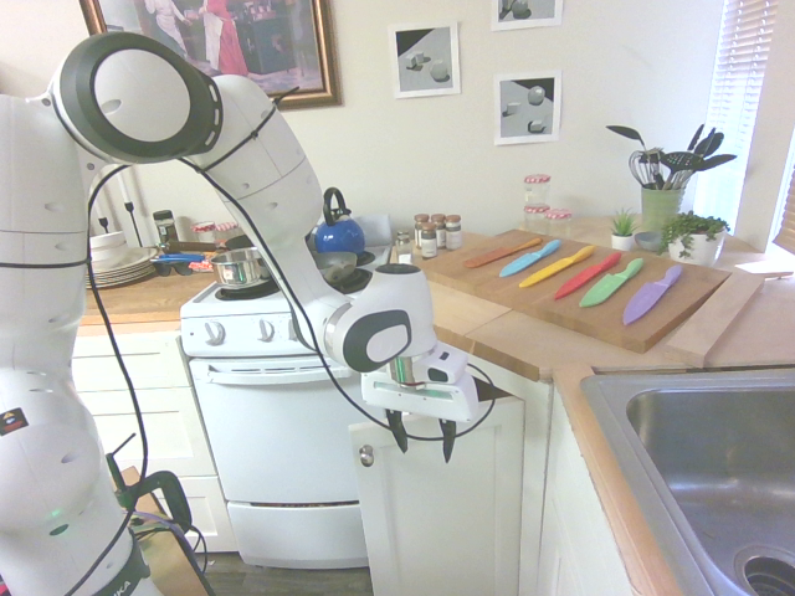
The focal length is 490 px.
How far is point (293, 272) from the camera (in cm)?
68.5
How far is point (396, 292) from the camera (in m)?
0.686
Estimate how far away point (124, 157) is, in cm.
40.1
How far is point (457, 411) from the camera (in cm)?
75.8
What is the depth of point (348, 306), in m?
0.679
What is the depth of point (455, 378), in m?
0.720
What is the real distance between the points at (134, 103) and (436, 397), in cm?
56.5
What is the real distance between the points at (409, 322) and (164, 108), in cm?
40.7
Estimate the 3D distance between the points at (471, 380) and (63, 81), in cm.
60.9
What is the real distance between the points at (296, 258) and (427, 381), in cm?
27.2
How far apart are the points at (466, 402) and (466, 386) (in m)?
0.025
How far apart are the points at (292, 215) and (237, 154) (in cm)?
8.4
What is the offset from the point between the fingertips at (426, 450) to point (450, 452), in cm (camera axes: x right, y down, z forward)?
3.8, -0.6, -3.4
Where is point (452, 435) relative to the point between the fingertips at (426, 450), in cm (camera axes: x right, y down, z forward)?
4.1, -3.9, -4.5
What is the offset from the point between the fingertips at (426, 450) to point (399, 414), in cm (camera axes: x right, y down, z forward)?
-4.8, -6.5, -1.0
